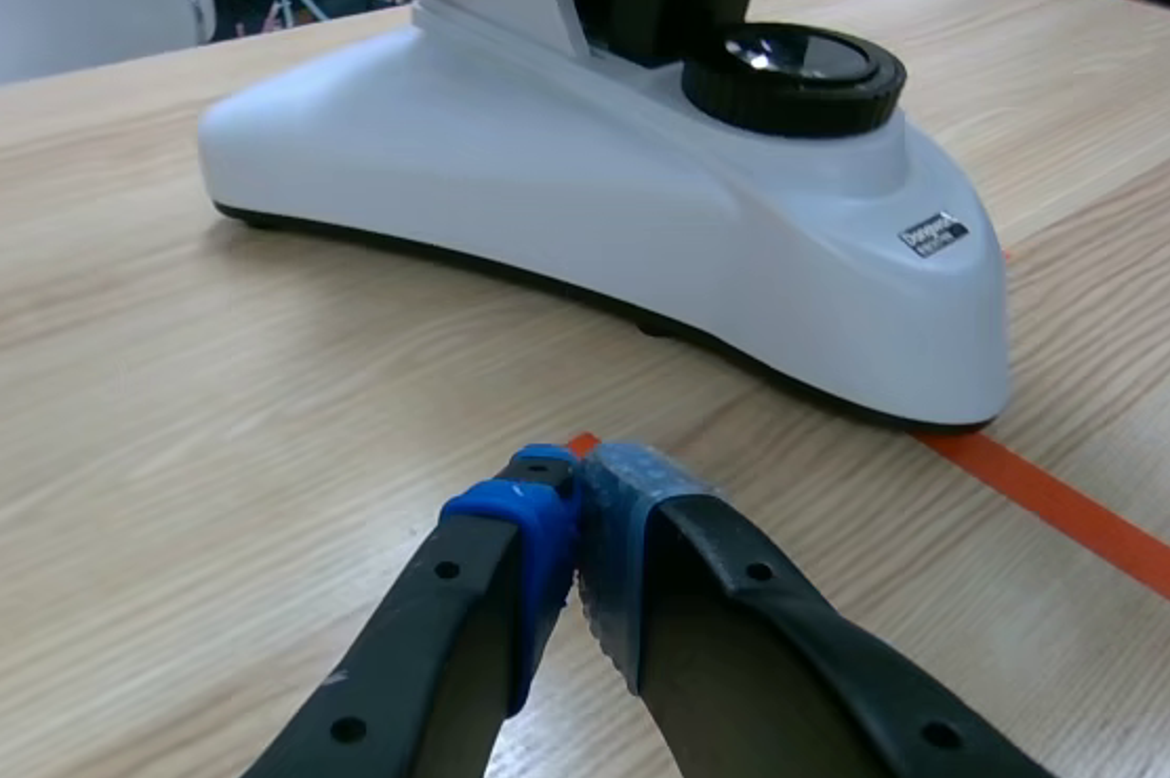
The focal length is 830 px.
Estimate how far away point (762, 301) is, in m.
0.245
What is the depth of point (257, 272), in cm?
31.0
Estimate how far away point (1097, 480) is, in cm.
24.8
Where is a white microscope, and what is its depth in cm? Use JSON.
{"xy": [722, 173], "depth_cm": 23.8}
